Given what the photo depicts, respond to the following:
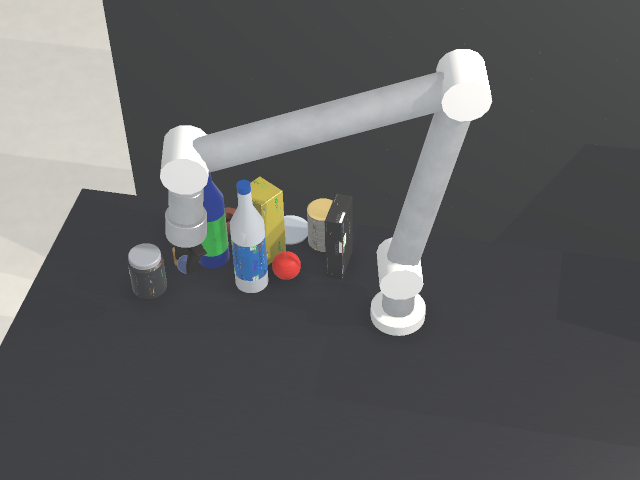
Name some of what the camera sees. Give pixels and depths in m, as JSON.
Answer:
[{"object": "jar", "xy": [147, 271], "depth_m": 2.632}, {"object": "box", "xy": [338, 236], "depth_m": 2.635}]

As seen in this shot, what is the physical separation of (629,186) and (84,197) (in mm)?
1385

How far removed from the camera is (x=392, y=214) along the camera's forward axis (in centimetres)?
327.7

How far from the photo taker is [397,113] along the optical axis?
219.5 centimetres

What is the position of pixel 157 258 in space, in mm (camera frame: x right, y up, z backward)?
(-362, -41, -2635)

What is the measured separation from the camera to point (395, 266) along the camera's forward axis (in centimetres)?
248.0

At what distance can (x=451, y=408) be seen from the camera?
8.081ft

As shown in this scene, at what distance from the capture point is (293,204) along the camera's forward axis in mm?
3330

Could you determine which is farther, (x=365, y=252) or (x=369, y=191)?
(x=369, y=191)

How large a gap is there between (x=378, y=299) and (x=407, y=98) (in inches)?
23.73

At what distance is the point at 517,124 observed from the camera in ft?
9.74

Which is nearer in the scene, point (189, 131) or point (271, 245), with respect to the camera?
point (189, 131)

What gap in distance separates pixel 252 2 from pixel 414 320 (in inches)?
34.99

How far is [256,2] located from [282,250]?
613 millimetres

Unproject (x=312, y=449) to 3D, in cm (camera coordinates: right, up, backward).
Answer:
(-1.5, -42.5, -239.7)

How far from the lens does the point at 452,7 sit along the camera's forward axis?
277.1 centimetres

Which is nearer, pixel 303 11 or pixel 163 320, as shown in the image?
pixel 163 320

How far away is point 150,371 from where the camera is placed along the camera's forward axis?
100.36 inches
